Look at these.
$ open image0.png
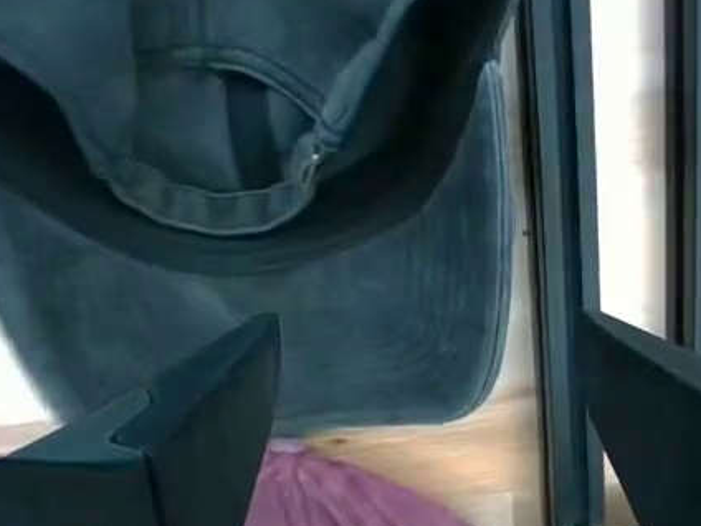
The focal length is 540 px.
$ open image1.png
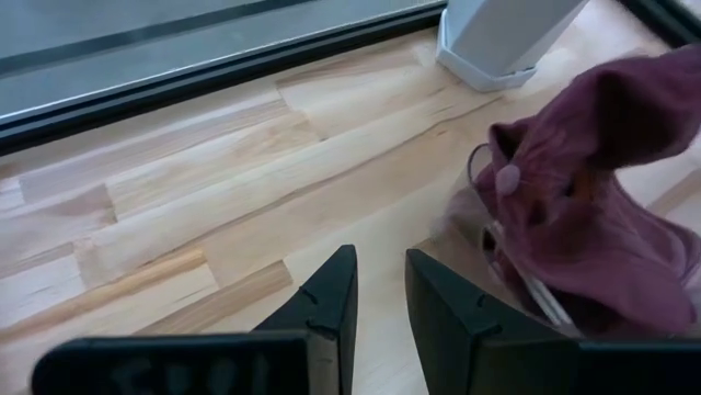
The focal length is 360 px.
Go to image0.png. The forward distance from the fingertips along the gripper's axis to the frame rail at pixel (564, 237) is 8.9 cm.
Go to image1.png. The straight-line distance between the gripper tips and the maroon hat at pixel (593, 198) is 19.7 cm.
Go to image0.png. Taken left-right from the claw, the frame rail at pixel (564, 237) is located 5.4 cm right.
